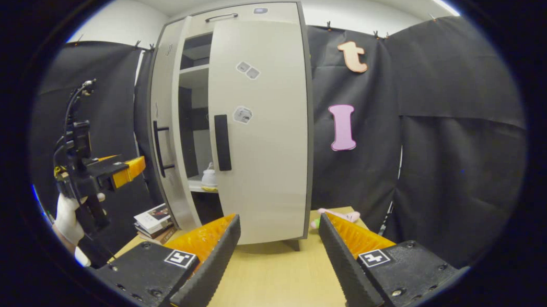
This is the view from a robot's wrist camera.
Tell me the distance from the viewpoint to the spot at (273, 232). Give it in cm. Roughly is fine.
Close to 51 cm.

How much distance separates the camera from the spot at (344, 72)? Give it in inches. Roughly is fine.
Somewhere near 34 in.

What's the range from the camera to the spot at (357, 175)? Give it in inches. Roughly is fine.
40 in from the camera.

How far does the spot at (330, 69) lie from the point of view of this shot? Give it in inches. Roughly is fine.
Estimated at 35 in.

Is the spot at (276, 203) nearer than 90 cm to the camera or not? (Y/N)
Y.

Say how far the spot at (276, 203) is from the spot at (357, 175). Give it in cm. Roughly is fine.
Roughly 77 cm.

